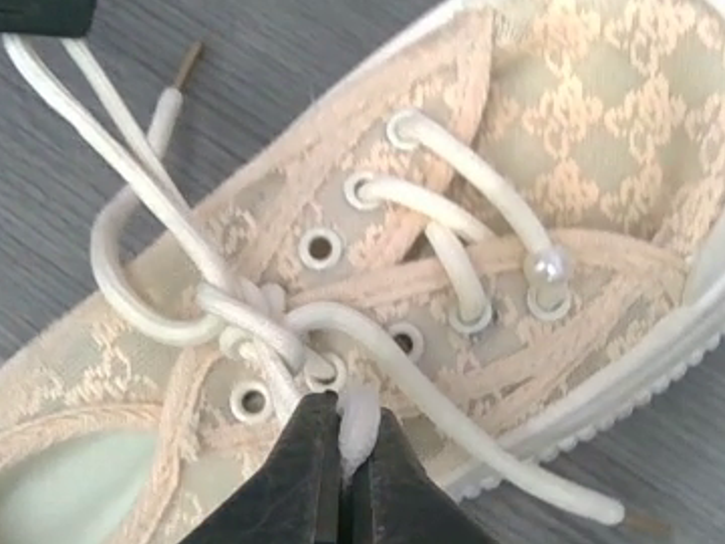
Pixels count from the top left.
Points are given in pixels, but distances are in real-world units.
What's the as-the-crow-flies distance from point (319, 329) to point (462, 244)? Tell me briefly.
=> Just about 3.4 centimeters.
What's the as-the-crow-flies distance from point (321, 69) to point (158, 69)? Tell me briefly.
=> Just about 4.7 centimeters.
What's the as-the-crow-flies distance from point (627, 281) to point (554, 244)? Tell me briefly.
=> Just about 1.7 centimeters.
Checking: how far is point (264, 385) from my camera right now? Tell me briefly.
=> It's 17.0 centimeters away.
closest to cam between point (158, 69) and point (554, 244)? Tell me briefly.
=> The nearer one is point (554, 244).
